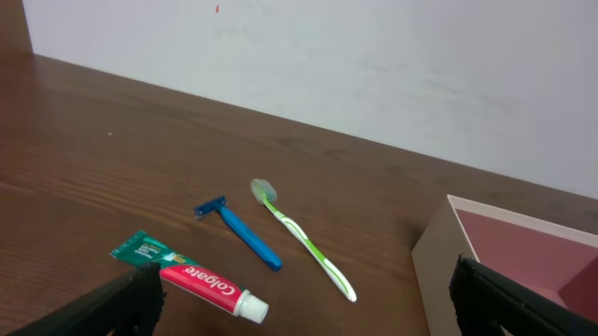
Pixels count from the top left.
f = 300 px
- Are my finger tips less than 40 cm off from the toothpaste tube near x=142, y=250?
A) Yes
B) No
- A
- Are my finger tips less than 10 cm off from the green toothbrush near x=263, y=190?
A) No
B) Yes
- A
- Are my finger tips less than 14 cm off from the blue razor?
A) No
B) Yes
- A
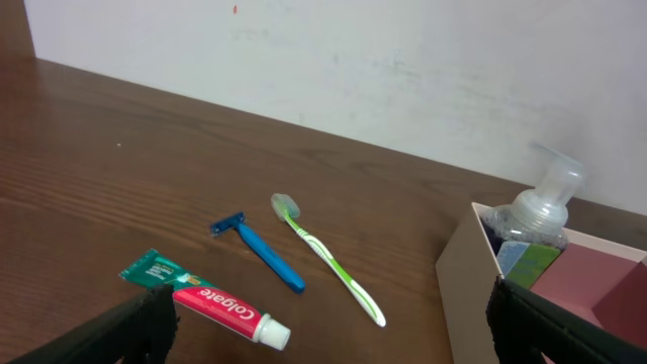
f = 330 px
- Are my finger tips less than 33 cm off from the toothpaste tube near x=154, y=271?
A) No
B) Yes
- B
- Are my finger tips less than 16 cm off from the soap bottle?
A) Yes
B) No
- B
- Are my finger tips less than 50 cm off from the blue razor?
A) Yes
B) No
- A
